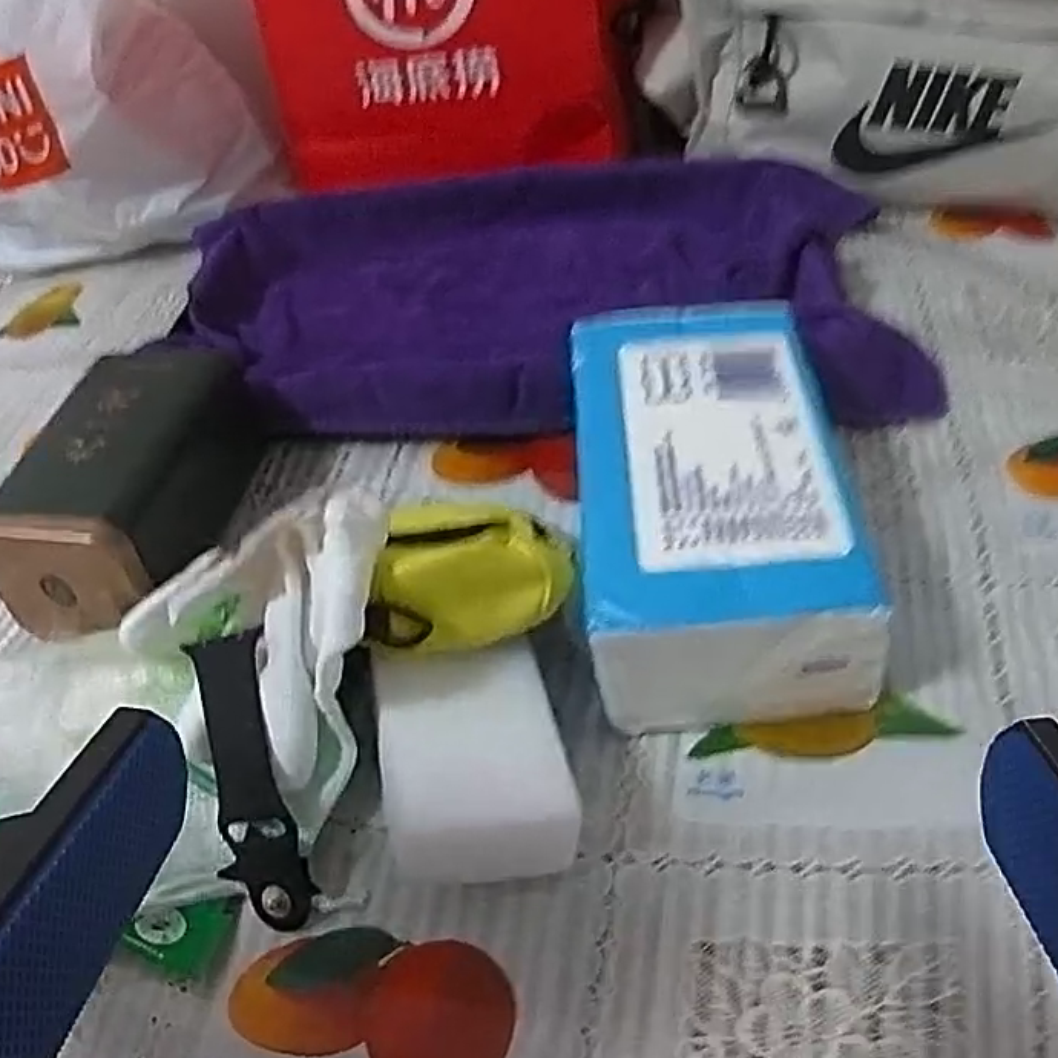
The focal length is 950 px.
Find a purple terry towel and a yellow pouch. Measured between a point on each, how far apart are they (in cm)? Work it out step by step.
Purple terry towel: pixel (413, 310), depth ≈ 50.0 cm
Yellow pouch: pixel (465, 572), depth ≈ 26.5 cm
Gap in the image plane ≈ 12.4 cm
Depth gap = 50.0 - 26.5 = 23.5 cm
Straight-line distance = √(gap in the image plane² + depth gap²) = √(12.4² + 23.5²) = 26.6 cm
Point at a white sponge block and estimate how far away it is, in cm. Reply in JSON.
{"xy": [482, 801], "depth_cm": 24.5}
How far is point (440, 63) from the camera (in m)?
0.553
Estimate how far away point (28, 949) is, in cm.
6.7
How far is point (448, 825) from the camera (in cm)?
24.3
